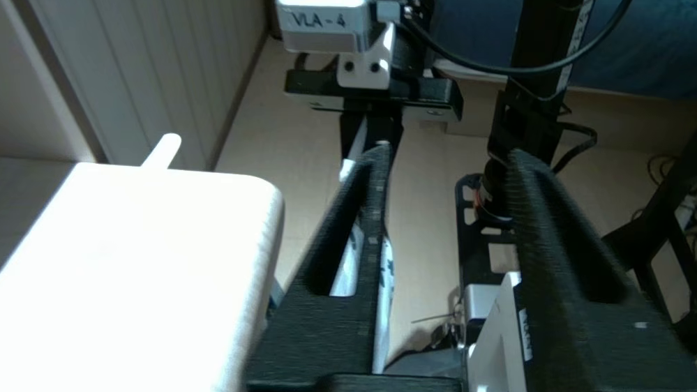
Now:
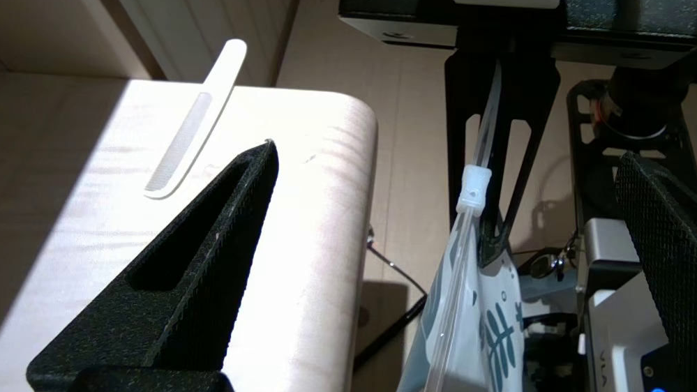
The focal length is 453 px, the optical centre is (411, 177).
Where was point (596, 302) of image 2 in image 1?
[470, 354]
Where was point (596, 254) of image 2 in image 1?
[472, 314]
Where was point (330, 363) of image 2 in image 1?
[224, 383]
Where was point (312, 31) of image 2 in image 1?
[249, 130]
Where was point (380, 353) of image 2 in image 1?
out of view
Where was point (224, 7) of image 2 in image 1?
[166, 107]
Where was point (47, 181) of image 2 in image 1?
out of view
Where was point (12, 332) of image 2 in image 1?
out of view
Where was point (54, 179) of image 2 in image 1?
out of view
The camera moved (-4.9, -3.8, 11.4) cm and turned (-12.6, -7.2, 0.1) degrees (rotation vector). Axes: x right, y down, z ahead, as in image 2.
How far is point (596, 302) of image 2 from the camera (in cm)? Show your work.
Same point in image 1: (470, 354)
Lens distortion: small
With the camera's turn undone = (470, 354) rotated by (12.6, 7.2, -0.1) degrees = (524, 249)
Parallax in x = 524 - 596 = -72 px
Pixels from centre = 524 - 411 = 113 px
Depth = (focal length × move right - pixels from centre × move ahead) / parallax = (453 × (-4.9) - 113 × 11.4) / (-72) = (-2219.7 - 1288.2) / (-72) = -3507.9 / (-72) = 48.7 cm
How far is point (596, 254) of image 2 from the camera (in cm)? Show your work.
Same point in image 1: (472, 314)
Lens distortion: small
With the camera's turn undone = (472, 314) rotated by (12.6, 7.2, -0.1) degrees = (528, 212)
Parallax in x = 528 - 596 = -68 px
Pixels from centre = 528 - 411 = 117 px
Depth = (focal length × move right - pixels from centre × move ahead) / parallax = (453 × (-4.9) - 117 × 11.4) / (-68) = (-2219.7 - 1333.8) / (-68) = -3553.5 / (-68) = 52.3 cm
